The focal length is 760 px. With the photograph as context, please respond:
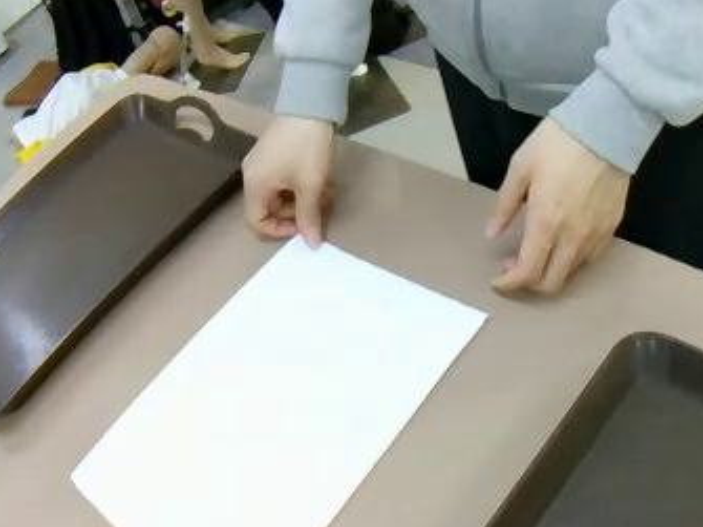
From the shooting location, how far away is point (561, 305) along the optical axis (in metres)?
0.550

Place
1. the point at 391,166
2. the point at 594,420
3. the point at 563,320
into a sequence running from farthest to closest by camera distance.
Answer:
1. the point at 391,166
2. the point at 563,320
3. the point at 594,420

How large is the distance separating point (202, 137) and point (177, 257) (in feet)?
0.598

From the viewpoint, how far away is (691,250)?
2.764ft

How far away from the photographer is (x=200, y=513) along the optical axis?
531 millimetres

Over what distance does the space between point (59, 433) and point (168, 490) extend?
14.3 cm

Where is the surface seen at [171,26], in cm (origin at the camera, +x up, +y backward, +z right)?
(91.4, -277.7, -71.3)

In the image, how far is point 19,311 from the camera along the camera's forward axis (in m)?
0.753

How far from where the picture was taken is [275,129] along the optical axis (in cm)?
66.8

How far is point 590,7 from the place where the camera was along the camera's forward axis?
1.949 feet

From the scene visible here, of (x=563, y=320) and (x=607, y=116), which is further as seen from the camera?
(x=563, y=320)

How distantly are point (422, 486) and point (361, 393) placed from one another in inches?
3.63

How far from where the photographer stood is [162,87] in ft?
3.176

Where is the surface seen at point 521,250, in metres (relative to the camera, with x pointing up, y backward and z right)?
(0.010, -0.540, 0.123)

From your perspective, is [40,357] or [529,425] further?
[40,357]

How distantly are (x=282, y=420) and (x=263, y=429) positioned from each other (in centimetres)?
1.6

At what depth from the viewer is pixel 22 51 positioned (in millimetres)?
3665

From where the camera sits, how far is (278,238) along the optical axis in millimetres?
695

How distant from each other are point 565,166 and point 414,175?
0.668ft

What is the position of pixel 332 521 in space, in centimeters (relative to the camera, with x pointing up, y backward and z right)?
(-17.4, -49.4, -1.6)

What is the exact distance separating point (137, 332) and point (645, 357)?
0.441m

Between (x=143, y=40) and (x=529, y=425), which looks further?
(x=143, y=40)

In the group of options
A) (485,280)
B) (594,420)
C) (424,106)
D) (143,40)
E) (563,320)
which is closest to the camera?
(594,420)
